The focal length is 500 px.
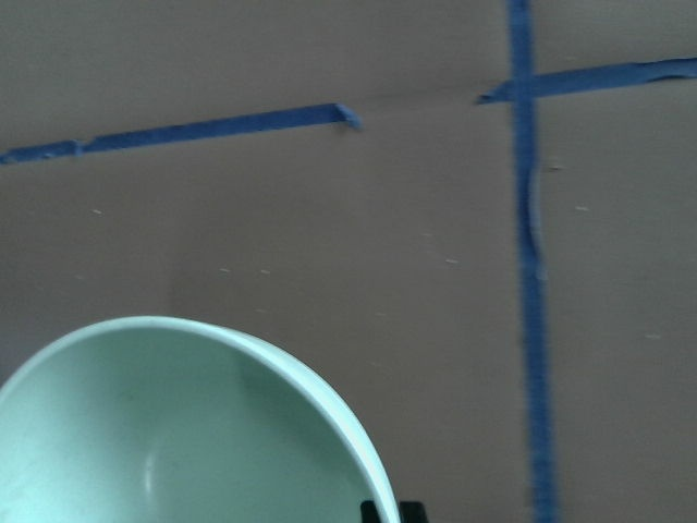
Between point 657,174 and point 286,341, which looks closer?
point 657,174

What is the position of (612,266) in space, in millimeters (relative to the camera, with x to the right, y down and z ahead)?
(111, 3, 213)

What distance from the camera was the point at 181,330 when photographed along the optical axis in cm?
18.3

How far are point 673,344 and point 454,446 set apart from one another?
10.3 cm

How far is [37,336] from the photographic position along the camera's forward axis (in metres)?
0.33

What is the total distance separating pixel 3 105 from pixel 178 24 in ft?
0.50

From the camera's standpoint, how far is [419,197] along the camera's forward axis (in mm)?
243

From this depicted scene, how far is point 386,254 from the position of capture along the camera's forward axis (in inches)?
9.80

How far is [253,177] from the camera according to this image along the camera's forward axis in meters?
0.28

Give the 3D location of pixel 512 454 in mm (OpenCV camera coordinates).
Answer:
(74, 88, 228)

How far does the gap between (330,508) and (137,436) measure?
0.08 m

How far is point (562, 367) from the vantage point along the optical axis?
0.723 ft

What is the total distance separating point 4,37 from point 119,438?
0.31 m

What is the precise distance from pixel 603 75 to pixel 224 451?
219mm

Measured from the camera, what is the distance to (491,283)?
231mm

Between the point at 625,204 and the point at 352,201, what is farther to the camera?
the point at 352,201

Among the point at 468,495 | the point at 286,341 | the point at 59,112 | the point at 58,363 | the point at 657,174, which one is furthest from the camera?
the point at 59,112

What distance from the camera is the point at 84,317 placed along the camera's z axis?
31.9 centimetres

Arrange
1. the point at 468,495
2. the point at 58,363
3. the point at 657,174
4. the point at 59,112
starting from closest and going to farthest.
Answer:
1. the point at 58,363
2. the point at 657,174
3. the point at 468,495
4. the point at 59,112

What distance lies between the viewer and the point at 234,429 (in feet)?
0.62

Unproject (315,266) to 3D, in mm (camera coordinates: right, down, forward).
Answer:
(-18, 3, 262)

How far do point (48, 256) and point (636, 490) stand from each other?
354 mm

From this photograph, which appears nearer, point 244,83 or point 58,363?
point 58,363
